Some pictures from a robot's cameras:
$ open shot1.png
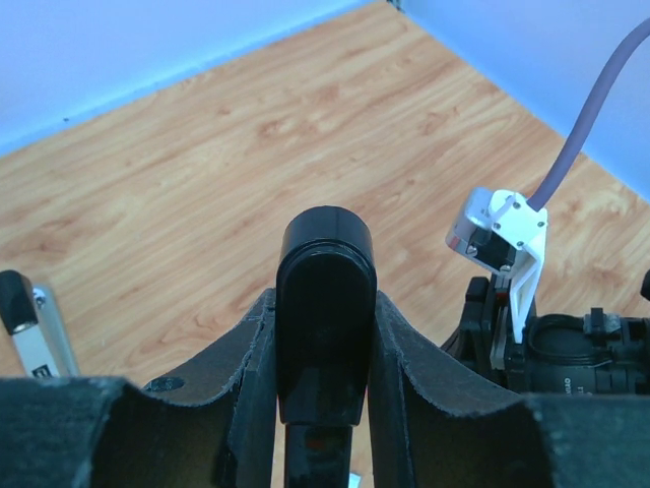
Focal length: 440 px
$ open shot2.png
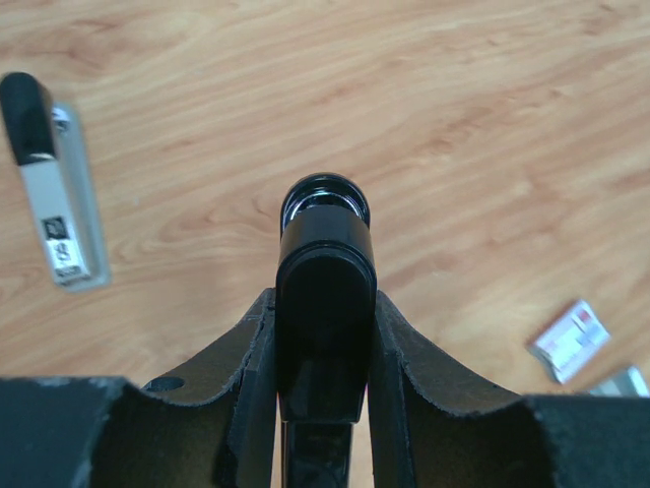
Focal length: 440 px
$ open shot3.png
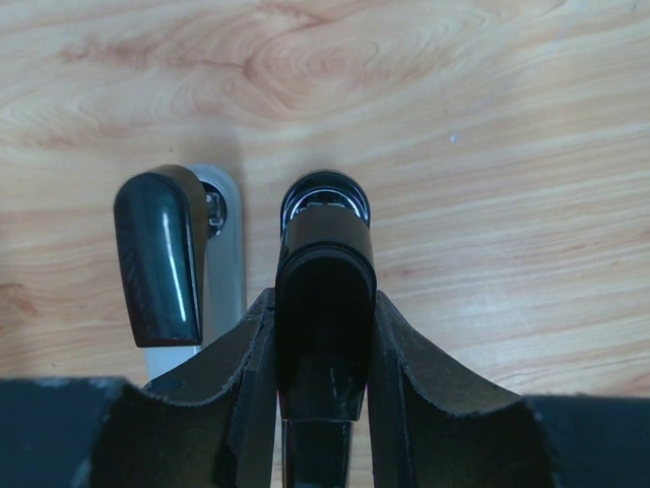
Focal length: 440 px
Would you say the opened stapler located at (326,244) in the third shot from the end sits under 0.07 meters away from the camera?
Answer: No.
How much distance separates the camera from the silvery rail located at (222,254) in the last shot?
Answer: 0.204 meters.
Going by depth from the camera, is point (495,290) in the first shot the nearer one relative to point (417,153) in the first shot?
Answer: Yes.
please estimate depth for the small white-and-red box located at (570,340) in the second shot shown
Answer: 0.372 meters.
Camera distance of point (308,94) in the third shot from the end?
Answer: 0.660 meters.
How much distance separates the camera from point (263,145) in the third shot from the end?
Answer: 0.603 meters.
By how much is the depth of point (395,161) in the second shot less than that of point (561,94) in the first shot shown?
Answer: 0.304 meters.
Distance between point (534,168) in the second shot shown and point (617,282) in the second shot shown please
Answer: 0.132 meters.
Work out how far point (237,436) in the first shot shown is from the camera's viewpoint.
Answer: 0.065 meters.
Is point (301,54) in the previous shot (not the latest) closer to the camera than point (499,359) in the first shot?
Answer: No.
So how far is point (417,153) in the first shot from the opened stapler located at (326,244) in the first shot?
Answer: 0.539 meters.
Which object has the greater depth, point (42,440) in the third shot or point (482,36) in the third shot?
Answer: Point (482,36) in the third shot.
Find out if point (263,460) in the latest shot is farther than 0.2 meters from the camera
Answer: No.
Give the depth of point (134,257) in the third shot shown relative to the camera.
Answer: 0.154 meters.
